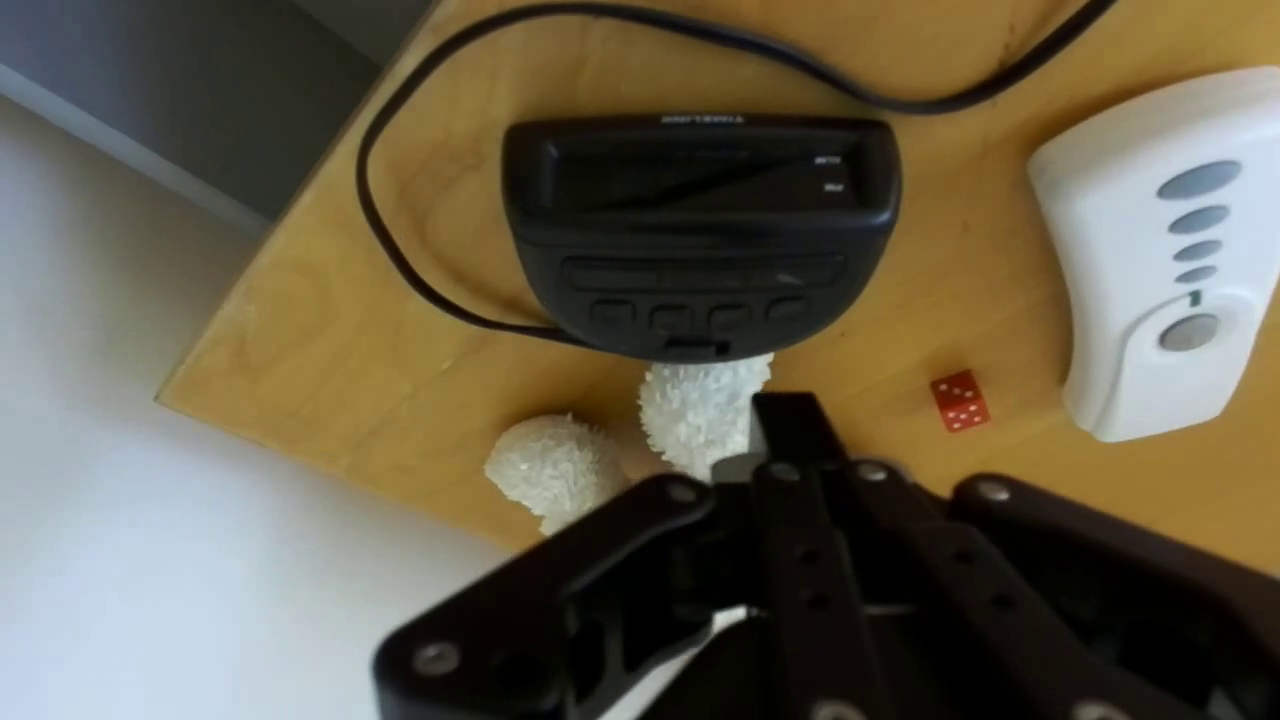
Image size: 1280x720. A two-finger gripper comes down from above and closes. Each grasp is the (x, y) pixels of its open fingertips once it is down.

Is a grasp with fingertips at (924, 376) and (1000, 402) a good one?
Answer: Yes

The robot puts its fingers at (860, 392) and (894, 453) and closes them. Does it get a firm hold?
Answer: No

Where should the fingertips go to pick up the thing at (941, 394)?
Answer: [[905, 408], [1009, 379]]

